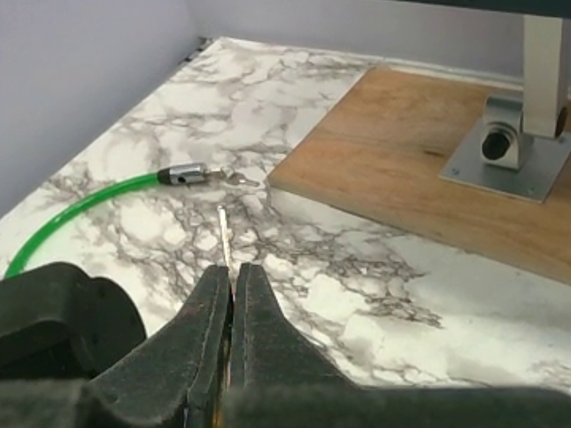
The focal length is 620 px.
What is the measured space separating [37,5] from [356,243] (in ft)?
1.733

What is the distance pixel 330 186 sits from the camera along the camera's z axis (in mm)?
645

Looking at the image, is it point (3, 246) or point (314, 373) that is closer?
point (314, 373)

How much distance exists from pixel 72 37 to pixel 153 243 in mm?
359

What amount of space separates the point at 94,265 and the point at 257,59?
398 mm

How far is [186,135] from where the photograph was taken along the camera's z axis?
0.800m

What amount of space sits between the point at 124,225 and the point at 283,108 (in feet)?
0.813

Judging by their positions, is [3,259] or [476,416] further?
[3,259]

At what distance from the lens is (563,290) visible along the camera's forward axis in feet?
1.661

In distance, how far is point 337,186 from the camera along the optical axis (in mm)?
642

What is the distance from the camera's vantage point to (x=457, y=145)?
639 mm

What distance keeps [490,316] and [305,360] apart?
453 millimetres

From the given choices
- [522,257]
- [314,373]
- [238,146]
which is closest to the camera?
[314,373]

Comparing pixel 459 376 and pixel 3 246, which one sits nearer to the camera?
pixel 459 376

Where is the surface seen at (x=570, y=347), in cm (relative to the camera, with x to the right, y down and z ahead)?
(21.2, 10.0, 47.1)

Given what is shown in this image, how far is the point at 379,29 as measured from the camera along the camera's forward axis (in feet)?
2.584

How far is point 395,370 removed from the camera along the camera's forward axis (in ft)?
1.617

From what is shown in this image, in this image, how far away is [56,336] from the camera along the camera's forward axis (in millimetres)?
269

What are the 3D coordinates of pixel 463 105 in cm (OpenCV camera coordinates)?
(19.4, -11.9, 68.4)

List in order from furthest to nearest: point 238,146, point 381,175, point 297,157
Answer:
point 238,146, point 297,157, point 381,175

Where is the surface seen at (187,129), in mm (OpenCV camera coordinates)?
(-128, -111, 811)

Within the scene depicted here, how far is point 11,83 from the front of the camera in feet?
2.595

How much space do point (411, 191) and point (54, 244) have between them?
1.327 ft
